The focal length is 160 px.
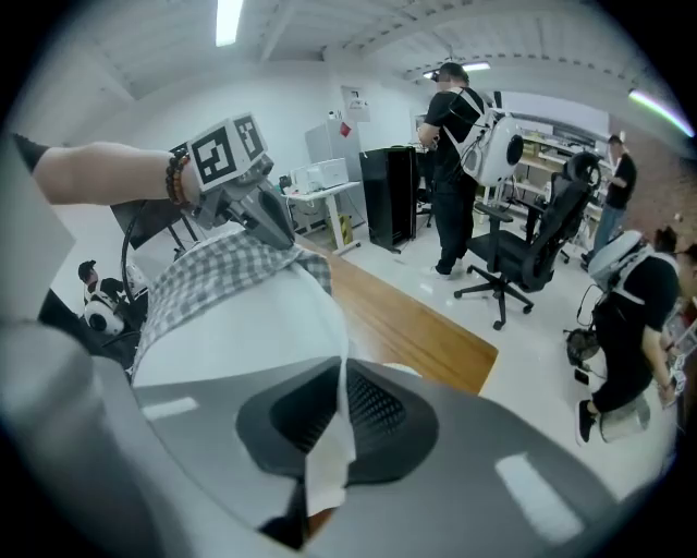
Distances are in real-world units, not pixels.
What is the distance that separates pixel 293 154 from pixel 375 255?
164.0 centimetres

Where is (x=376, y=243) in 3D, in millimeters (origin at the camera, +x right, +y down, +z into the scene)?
(334, -335, 1855)

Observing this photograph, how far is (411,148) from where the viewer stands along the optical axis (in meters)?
1.277

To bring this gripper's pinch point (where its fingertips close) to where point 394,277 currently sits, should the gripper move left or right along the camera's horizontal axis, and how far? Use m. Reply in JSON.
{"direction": "right", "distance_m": 0.418}

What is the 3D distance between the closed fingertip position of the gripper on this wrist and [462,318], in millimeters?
1169

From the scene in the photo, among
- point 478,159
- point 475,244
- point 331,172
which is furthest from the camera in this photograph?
point 331,172

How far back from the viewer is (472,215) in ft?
3.386

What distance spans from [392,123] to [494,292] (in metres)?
2.967

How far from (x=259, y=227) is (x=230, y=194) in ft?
0.189

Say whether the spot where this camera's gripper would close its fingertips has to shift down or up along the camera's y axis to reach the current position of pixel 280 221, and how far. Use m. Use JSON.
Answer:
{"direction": "up", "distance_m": 0.139}

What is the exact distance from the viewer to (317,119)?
1715mm

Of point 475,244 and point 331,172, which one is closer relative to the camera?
point 475,244

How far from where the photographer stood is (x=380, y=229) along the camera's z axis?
168.9cm

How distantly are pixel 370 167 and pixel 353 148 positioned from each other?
2.308 ft

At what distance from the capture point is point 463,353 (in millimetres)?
231

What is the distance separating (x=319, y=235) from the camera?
2315 millimetres

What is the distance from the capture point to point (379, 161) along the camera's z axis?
4.145 feet

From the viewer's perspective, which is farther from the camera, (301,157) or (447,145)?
(301,157)

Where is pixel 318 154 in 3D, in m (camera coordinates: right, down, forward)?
(-0.342, -1.457, 1.788)

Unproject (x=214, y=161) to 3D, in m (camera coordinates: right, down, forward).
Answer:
(-0.155, -0.131, 0.144)

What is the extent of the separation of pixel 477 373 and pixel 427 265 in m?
1.353

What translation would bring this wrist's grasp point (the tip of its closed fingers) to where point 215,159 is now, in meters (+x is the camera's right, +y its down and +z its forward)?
(-0.147, -0.186, 0.036)

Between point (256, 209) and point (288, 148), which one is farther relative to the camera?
point (288, 148)

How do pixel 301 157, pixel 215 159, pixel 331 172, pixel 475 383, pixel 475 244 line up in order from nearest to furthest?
pixel 215 159 < pixel 475 383 < pixel 475 244 < pixel 331 172 < pixel 301 157

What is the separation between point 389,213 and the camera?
58.92 inches

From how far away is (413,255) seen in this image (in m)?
1.589

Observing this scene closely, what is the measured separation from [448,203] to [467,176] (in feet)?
0.689
